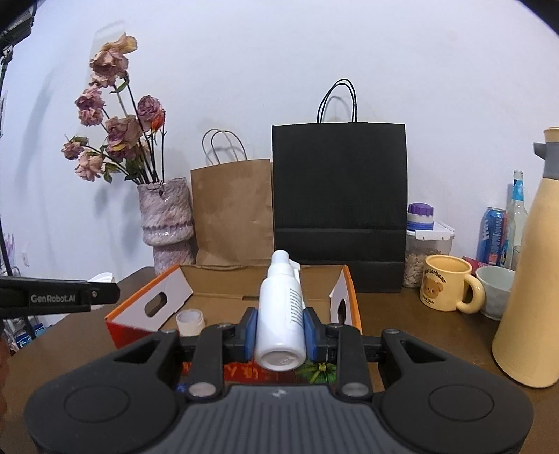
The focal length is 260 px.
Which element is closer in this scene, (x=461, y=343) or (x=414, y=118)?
(x=461, y=343)

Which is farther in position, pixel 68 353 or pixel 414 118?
pixel 414 118

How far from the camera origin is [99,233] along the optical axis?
76.4 cm

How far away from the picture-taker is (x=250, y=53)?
49.8 cm

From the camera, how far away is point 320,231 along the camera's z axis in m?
0.49

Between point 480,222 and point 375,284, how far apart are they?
349mm

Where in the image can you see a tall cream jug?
(531, 279)

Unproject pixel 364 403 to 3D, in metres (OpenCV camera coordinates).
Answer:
(0.019, 0.036, 0.051)

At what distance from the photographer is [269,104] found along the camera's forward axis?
1.757 ft

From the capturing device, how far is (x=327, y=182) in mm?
460

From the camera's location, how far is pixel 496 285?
376 millimetres

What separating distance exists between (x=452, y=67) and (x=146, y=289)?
2.707ft

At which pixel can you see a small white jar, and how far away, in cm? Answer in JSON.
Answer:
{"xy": [190, 321], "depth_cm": 40.7}

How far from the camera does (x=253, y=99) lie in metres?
0.54

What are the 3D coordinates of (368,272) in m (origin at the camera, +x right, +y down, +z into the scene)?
(0.170, 0.040, 0.488)

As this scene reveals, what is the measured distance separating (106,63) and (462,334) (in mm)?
730

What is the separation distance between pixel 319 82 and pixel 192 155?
36.4 centimetres

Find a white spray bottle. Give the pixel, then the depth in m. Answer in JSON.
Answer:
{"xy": [281, 314], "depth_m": 0.126}

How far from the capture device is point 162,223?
548mm

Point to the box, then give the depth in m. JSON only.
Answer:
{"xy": [245, 276], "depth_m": 0.487}

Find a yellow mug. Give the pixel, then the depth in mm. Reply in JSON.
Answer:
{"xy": [445, 283], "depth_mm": 380}

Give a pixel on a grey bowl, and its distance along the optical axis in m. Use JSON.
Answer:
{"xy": [496, 290], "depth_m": 0.313}

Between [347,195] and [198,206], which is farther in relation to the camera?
[198,206]
